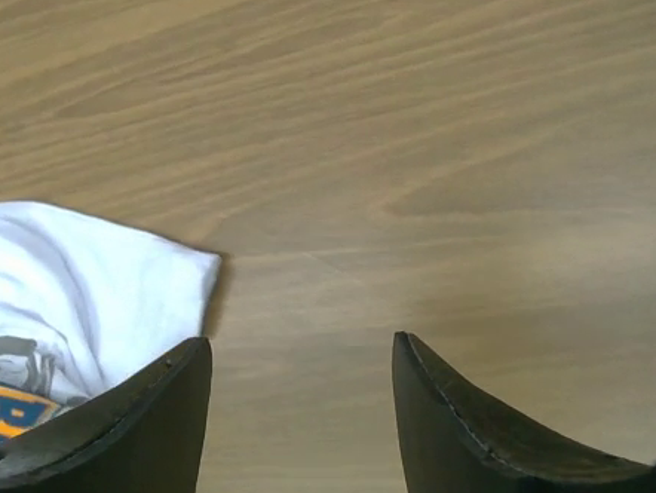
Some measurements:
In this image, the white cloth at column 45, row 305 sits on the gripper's left.
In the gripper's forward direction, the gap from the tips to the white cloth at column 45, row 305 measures 14.1 cm.
